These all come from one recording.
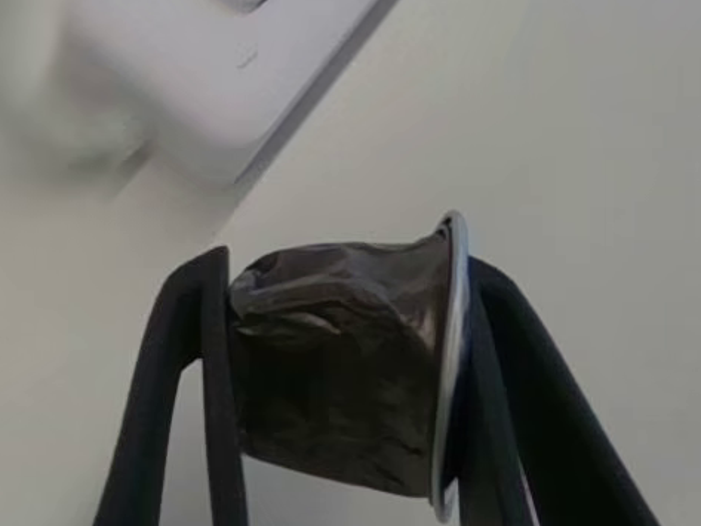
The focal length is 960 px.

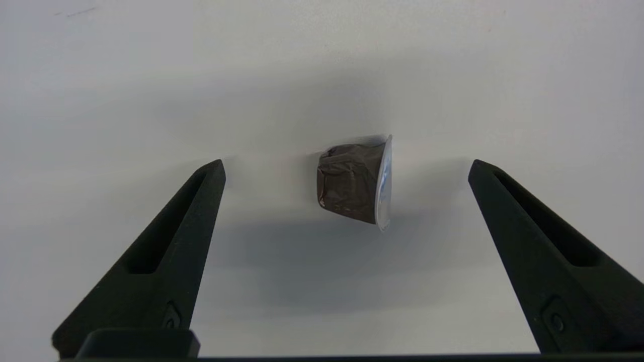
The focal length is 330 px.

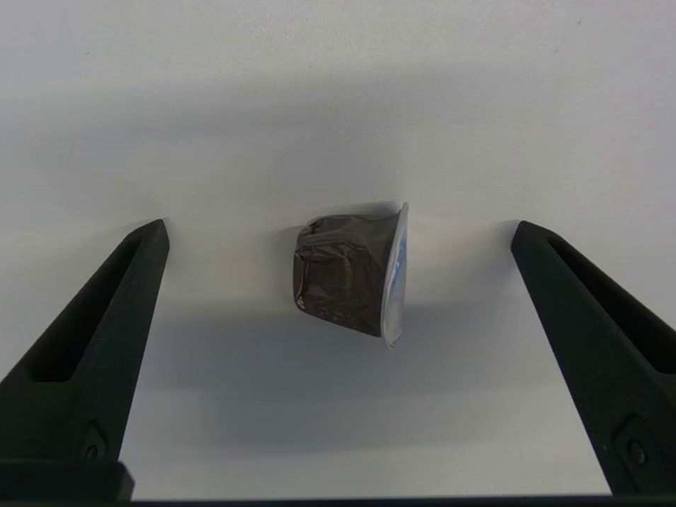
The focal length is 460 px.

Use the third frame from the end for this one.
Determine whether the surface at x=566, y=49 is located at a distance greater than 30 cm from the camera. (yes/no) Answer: no
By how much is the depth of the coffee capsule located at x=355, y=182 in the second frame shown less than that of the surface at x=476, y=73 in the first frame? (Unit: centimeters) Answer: 11.7 cm
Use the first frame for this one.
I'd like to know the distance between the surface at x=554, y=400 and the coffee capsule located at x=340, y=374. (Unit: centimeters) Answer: 2.3 cm
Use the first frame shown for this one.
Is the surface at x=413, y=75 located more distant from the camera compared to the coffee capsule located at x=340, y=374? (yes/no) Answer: yes
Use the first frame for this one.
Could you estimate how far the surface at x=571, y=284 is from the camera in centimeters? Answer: 23.0 cm
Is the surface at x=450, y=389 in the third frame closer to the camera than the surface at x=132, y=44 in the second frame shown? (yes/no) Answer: no
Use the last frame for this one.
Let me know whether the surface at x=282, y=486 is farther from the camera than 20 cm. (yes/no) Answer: no
